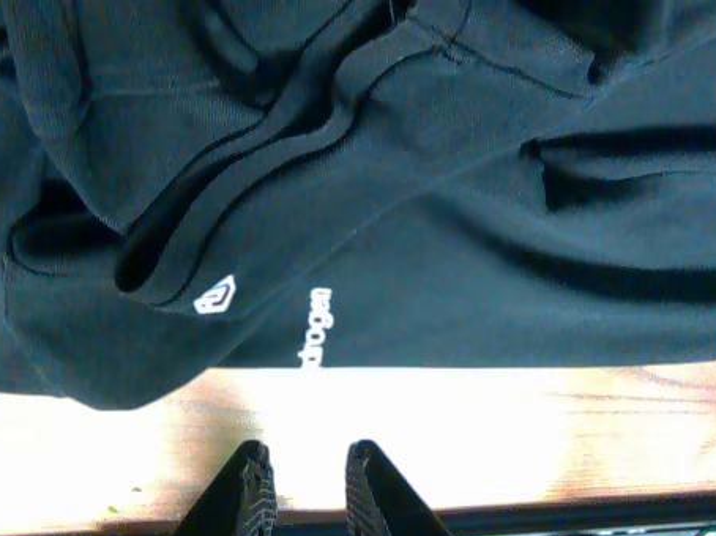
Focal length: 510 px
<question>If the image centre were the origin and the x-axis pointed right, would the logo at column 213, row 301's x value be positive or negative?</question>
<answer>Negative.</answer>
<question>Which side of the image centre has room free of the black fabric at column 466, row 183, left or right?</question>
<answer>Left.</answer>
